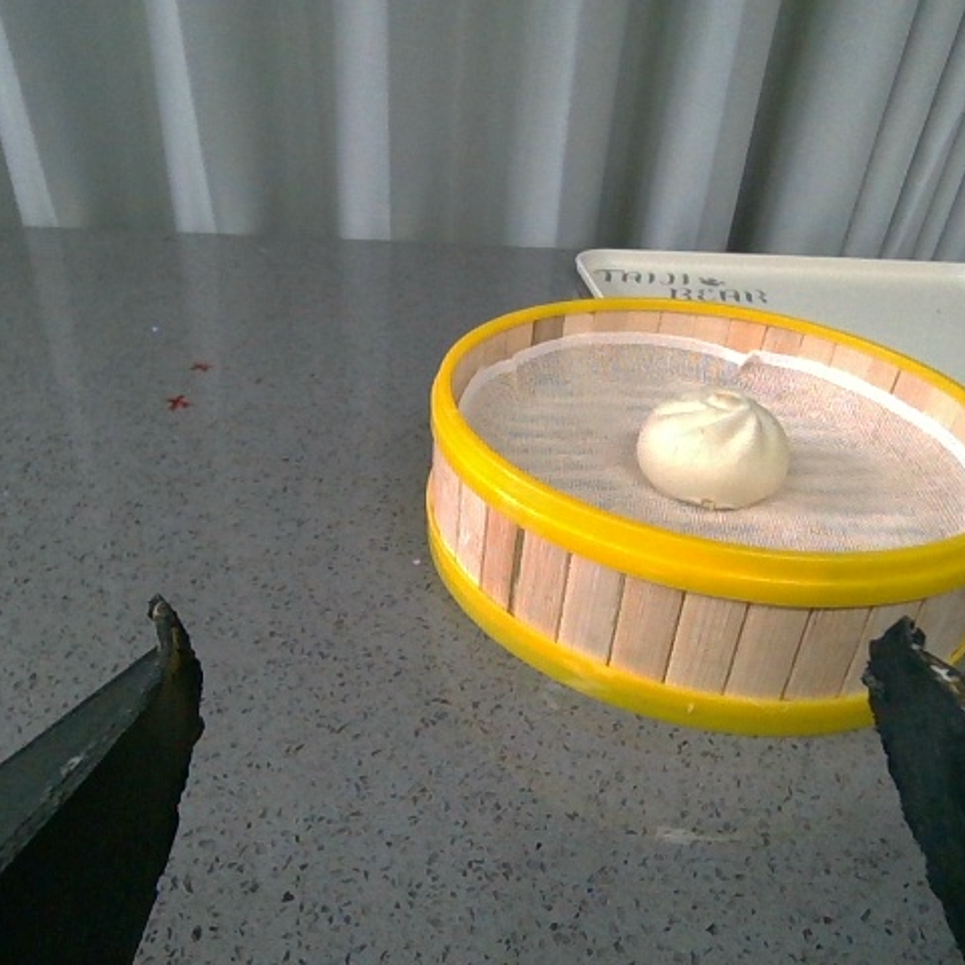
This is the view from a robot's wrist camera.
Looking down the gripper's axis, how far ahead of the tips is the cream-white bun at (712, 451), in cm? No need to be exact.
19 cm

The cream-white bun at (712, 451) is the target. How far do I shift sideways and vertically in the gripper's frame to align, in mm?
88 mm to the right and 68 mm down

